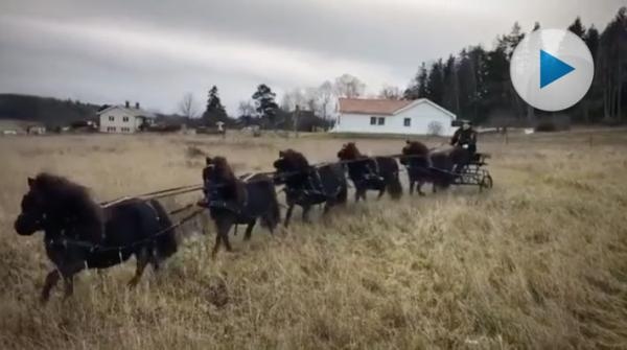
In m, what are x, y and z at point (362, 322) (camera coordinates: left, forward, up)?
(-0.28, 2.87, -0.84)

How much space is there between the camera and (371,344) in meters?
2.68

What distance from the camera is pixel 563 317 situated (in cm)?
279

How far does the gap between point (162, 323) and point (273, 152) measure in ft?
11.5

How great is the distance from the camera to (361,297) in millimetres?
3213

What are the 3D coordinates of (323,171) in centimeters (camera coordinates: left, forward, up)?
(-14, 695, 4)

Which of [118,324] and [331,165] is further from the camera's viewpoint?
[331,165]

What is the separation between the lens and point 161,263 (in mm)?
4160

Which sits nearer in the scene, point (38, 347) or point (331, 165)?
point (38, 347)

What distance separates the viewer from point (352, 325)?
2.82 meters

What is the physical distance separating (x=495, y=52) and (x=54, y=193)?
3675mm

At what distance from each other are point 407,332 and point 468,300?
59 centimetres

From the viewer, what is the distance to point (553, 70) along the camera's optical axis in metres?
3.13

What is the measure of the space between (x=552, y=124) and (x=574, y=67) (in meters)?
0.74

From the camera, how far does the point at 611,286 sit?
10.3ft

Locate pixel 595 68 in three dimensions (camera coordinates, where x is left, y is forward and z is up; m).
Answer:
(-1.79, 3.22, 0.68)

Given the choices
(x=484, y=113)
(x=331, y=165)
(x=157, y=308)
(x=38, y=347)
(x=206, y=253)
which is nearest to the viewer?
(x=38, y=347)

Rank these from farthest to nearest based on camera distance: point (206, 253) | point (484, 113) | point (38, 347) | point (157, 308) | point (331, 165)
point (331, 165) > point (484, 113) > point (206, 253) > point (157, 308) > point (38, 347)

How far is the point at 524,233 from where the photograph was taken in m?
4.43

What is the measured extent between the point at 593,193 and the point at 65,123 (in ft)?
15.2

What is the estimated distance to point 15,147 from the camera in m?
3.21

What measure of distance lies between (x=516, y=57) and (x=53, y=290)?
11.7 feet

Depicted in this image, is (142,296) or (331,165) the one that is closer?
(142,296)
